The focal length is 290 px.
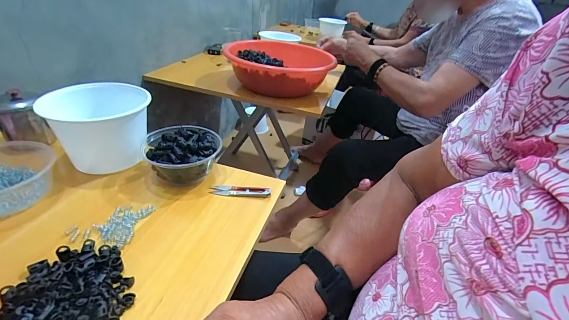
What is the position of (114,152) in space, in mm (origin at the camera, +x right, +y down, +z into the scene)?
(-297, -14, 515)

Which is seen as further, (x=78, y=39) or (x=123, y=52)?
(x=123, y=52)

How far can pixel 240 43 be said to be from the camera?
97.4 cm

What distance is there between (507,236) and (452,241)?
0.098ft

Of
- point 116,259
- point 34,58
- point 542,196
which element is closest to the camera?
point 542,196

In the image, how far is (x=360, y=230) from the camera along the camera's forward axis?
1.062ft

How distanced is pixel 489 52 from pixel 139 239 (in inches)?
33.38

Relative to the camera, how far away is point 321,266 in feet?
1.025

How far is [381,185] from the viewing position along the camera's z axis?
1.160 feet

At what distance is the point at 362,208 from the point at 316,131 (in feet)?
4.170

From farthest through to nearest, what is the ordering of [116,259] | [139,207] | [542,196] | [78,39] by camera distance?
[78,39]
[139,207]
[116,259]
[542,196]

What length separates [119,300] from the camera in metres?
0.327

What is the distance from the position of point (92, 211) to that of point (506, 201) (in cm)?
49.1

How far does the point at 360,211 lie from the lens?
1.109 feet

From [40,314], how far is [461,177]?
417 mm

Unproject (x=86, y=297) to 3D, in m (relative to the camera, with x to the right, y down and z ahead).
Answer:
(-0.214, 0.149, 0.319)

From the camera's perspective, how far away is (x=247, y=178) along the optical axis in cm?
55.3

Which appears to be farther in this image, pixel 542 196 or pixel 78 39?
pixel 78 39

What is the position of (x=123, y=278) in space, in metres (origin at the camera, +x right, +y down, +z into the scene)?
(-0.191, 0.141, 0.349)

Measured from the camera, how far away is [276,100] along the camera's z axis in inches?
34.47

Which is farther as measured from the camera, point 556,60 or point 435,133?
point 435,133

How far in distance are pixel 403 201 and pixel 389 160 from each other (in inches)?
24.28

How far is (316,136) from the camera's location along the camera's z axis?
5.288ft
